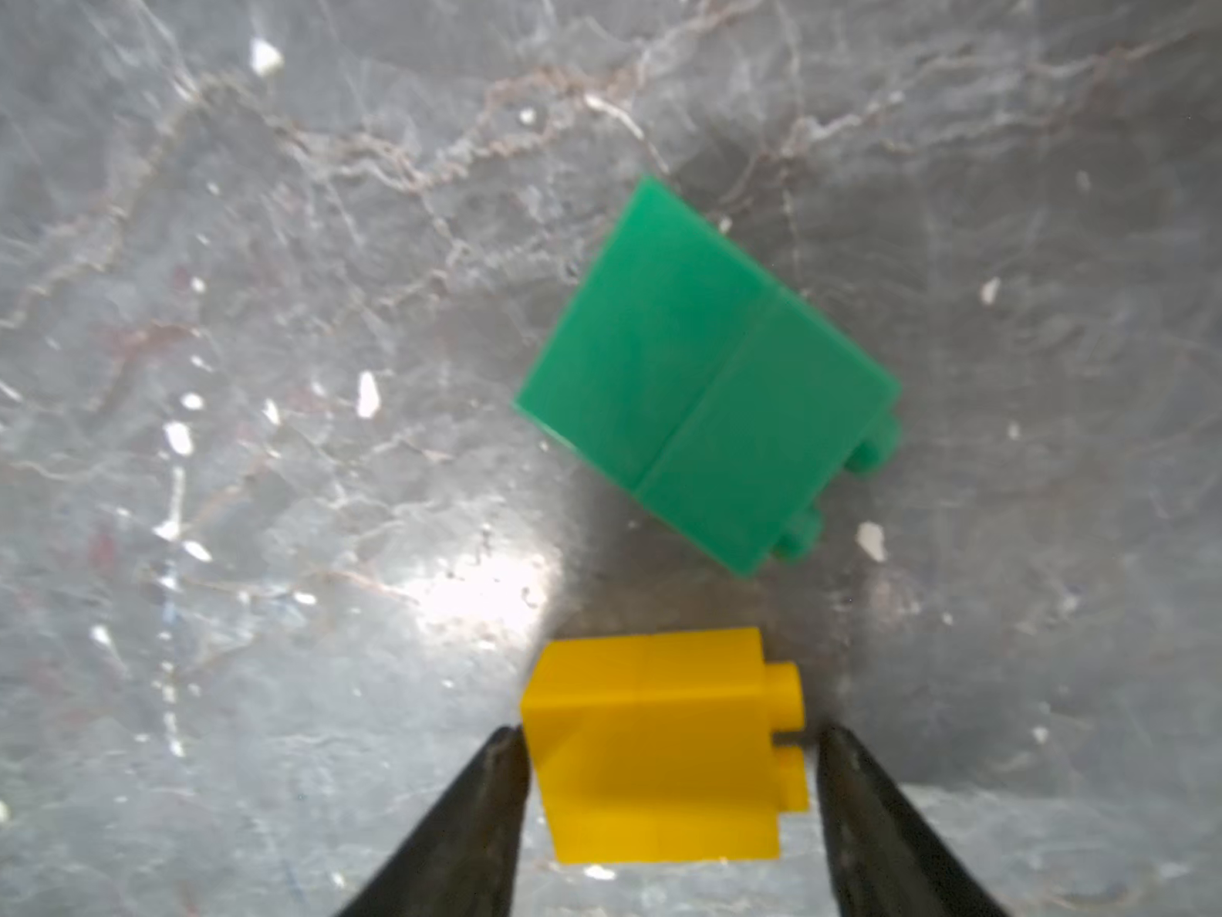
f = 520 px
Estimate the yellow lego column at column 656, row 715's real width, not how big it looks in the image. Approximately 3.9 centimeters.
